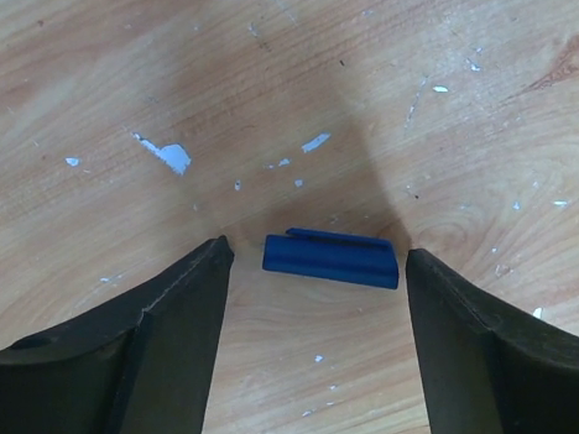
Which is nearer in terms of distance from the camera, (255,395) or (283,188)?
(283,188)

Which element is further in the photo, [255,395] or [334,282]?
[255,395]

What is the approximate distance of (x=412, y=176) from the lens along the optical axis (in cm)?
14.2

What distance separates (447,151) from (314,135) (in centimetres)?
3.9

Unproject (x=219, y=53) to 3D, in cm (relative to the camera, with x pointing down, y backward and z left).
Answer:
(-4.4, -12.8, 1.9)

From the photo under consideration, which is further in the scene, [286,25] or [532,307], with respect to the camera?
[532,307]

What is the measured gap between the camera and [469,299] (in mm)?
97

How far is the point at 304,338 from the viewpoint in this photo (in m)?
0.168

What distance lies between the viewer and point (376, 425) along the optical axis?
0.185 metres

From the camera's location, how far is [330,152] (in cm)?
14.0

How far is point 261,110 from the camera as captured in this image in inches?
5.30

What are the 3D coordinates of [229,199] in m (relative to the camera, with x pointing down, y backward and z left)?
(-0.005, -0.146, 0.018)

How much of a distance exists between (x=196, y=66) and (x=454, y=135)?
7.5 centimetres

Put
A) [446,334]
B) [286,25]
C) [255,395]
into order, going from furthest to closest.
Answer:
[255,395] > [286,25] > [446,334]

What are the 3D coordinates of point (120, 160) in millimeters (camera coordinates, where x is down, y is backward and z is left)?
(-17, -141, 49)

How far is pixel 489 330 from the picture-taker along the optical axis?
82 millimetres

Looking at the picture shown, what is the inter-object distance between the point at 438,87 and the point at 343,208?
4.5 cm

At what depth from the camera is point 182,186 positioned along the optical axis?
14.5 centimetres

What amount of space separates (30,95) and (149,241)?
0.053 meters

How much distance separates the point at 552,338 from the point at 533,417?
2.2cm

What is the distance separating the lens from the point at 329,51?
0.418 ft

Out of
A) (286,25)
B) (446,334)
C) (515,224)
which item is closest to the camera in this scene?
(446,334)

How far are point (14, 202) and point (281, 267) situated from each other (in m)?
0.082
